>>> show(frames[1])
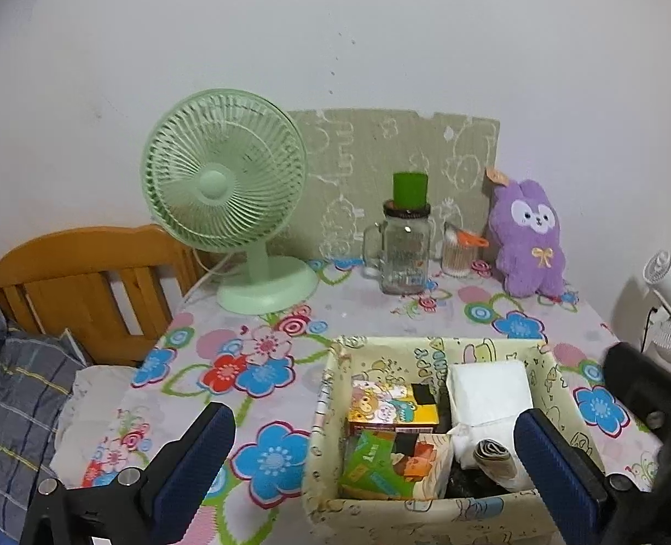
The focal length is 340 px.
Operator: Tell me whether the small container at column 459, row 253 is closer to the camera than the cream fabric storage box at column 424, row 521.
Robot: No
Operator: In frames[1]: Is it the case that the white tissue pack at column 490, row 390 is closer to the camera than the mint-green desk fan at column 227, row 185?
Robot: Yes
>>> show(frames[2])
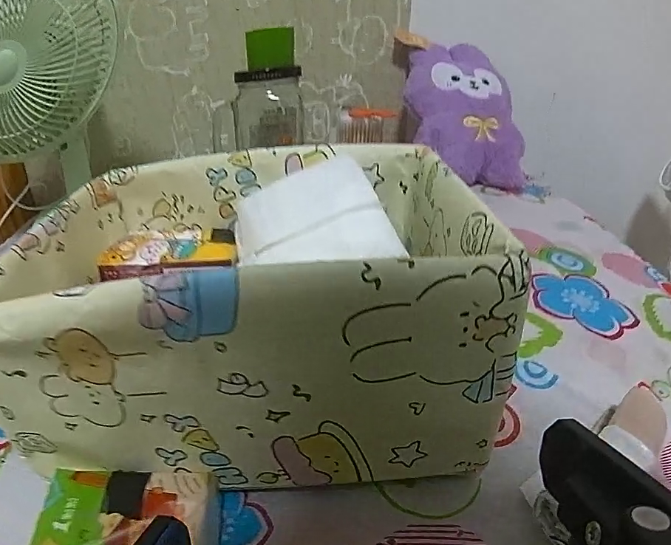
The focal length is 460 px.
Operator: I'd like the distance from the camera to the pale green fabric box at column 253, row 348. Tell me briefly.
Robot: Estimated at 0.123 m.
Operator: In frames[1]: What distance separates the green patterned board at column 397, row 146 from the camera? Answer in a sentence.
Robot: I'd estimate 0.559 m.
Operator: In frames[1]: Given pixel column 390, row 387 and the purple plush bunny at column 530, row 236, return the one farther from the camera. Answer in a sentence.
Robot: The purple plush bunny at column 530, row 236 is deeper.
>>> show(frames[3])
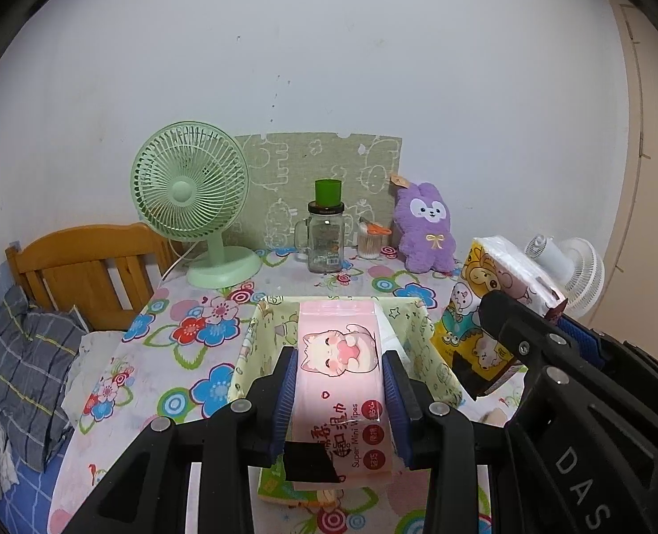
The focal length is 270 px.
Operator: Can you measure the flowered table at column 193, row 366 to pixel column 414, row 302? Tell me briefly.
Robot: Best guess: 0.310 m.
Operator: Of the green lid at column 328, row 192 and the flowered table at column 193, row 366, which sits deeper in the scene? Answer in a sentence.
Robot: The green lid is further away.
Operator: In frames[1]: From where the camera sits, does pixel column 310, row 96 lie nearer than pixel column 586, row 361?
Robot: No
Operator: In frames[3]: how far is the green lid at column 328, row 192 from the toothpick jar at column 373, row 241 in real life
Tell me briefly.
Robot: Roughly 0.168 m.
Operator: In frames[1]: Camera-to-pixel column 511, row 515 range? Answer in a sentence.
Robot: It's about 0.140 m away.
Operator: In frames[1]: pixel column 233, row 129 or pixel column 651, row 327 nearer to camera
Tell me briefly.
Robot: Going with pixel column 233, row 129.
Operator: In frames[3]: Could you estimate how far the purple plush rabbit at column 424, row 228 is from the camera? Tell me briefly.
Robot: 0.563 m from the camera.
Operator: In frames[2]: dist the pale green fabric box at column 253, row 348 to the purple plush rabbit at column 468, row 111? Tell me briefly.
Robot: roughly 0.460 m
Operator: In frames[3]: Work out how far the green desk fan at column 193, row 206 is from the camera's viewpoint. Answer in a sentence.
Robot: It's 0.396 m away.
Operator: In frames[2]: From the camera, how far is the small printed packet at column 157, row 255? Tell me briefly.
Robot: Maybe 0.216 m.
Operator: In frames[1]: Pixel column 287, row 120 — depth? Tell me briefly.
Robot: Depth: 0.360 m.
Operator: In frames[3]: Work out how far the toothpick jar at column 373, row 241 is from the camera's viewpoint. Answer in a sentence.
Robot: The camera is 0.610 m from the toothpick jar at column 373, row 241.
